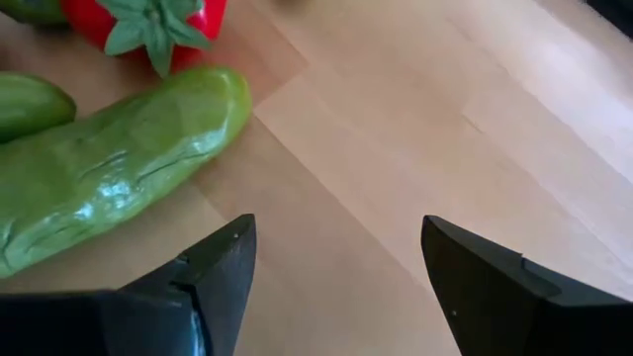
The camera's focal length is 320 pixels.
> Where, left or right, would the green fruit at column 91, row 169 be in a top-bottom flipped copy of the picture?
left
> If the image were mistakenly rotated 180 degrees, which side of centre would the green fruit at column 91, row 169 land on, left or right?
right
